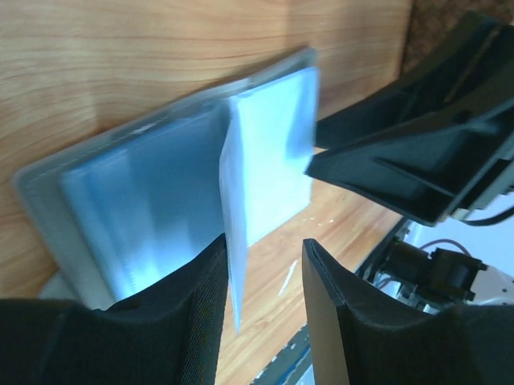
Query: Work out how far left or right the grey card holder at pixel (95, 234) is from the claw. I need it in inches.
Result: left: 2.5
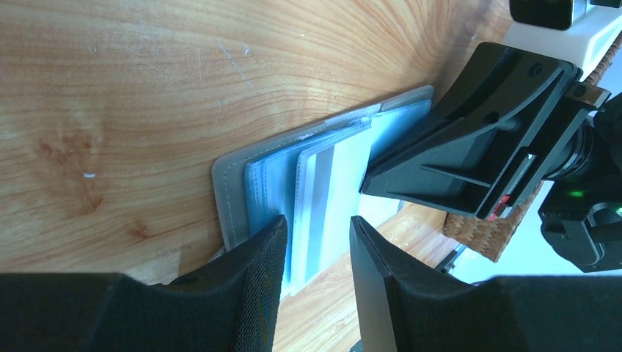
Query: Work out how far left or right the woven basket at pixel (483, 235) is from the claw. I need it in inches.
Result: right: 8.4
